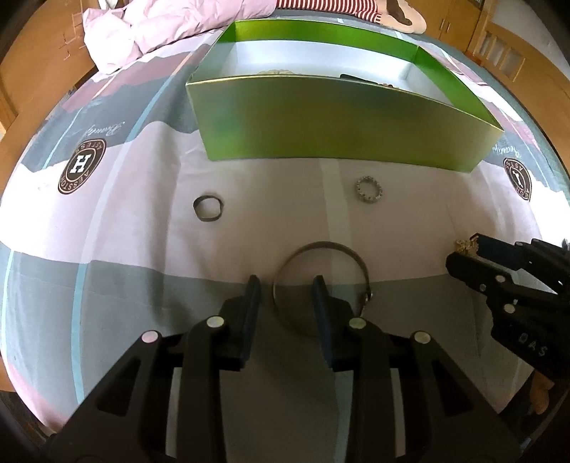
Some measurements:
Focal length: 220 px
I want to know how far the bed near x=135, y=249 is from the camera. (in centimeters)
11.9 cm

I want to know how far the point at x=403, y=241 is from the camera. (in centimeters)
13.9 cm

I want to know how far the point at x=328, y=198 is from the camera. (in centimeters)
15.1 cm

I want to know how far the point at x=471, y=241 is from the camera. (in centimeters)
12.1 cm

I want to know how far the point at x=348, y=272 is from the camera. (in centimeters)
12.9 cm

